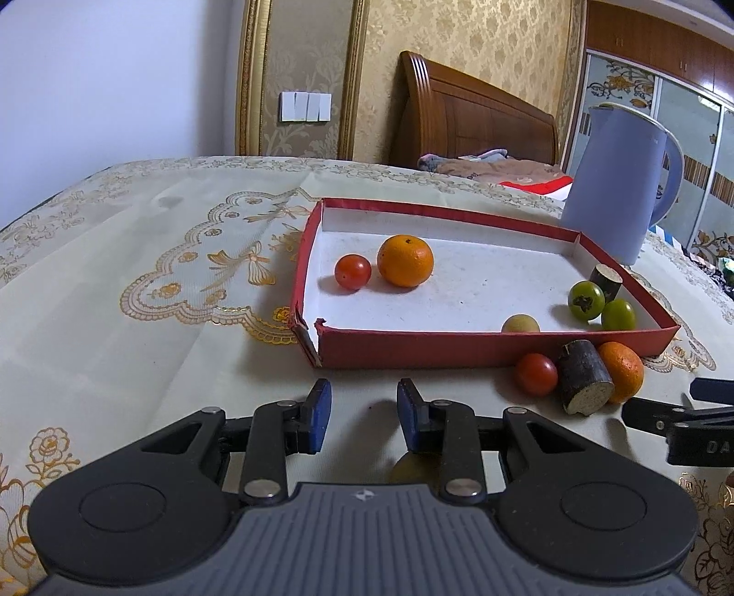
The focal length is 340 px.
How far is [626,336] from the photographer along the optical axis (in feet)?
0.64

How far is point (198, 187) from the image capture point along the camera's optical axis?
430mm

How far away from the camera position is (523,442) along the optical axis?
0.245 ft

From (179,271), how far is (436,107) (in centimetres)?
124.6

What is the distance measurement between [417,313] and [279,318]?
3.75 inches

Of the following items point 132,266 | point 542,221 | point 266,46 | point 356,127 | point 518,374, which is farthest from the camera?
point 356,127

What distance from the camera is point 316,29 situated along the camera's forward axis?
0.75 m

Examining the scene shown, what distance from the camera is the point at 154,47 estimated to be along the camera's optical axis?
0.56 metres

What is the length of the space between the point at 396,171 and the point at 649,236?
2.119ft

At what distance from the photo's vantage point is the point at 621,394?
169 millimetres

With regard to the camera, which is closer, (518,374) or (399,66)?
(518,374)

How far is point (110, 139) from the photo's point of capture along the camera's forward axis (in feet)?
2.00

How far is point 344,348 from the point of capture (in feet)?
0.56

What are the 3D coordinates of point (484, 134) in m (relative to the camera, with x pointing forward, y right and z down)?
(1.445, 0.586, -0.826)

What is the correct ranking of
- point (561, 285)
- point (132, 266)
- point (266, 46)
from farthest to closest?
point (266, 46)
point (561, 285)
point (132, 266)

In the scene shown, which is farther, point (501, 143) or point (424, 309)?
point (501, 143)

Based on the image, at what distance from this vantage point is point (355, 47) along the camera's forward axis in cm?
85.3

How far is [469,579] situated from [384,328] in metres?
0.19

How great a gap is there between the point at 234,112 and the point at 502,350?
88.0cm

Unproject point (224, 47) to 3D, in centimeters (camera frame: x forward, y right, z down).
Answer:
(68.6, -38.2, -70.5)

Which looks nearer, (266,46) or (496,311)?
(496,311)

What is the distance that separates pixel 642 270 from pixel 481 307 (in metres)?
0.38

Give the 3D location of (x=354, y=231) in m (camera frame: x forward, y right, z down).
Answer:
(0.333, -0.009, -0.073)
